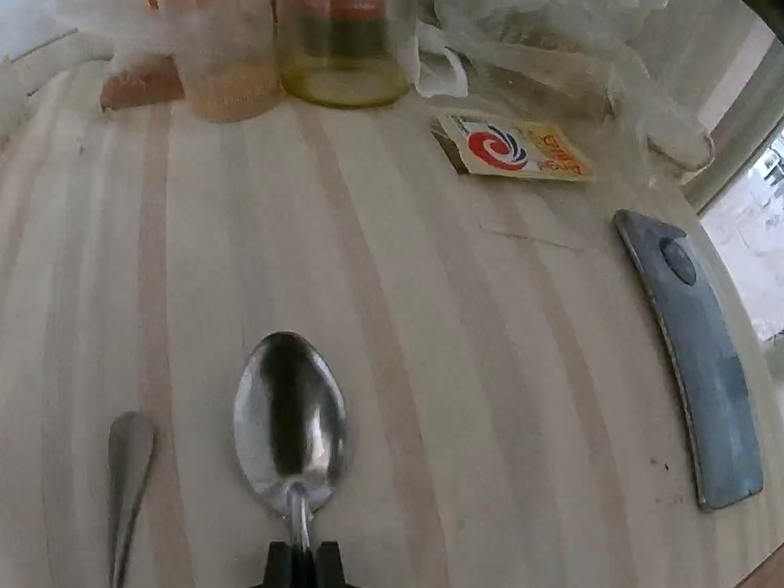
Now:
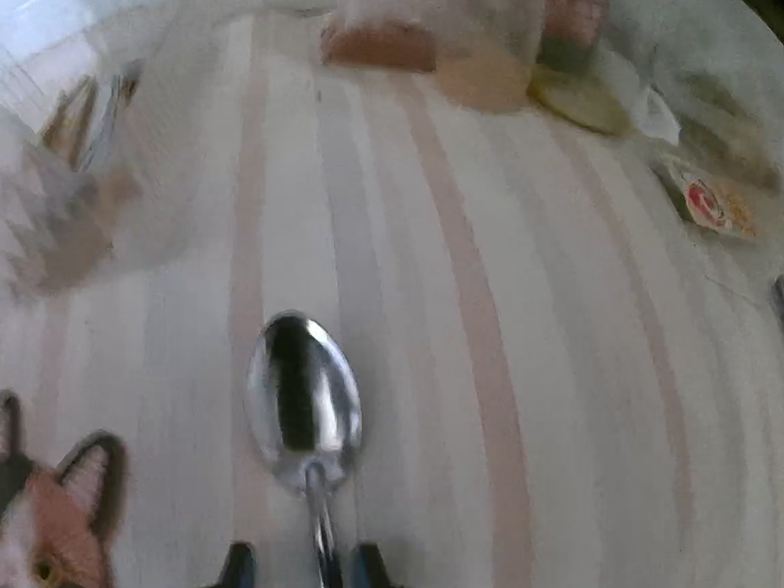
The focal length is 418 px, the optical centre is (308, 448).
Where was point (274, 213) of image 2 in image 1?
[19, 277]
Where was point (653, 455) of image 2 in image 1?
[372, 442]
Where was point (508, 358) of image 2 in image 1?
[179, 368]
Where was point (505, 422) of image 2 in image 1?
[170, 433]
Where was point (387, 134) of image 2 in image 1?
[122, 174]
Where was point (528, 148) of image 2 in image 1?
[262, 145]
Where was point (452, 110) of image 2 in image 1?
[194, 130]
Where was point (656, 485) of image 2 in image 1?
[381, 477]
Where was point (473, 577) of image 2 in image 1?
[149, 587]
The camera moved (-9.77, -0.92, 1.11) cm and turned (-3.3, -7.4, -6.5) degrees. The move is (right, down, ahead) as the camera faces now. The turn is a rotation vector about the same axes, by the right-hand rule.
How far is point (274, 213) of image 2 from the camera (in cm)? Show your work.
Match in image 1: (19, 277)
Lens distortion: too large to triangulate
Estimated depth ≈ 16.0 cm
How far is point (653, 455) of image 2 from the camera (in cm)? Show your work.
Match in image 1: (372, 442)
Lens distortion: too large to triangulate
Estimated depth ≈ 12.4 cm
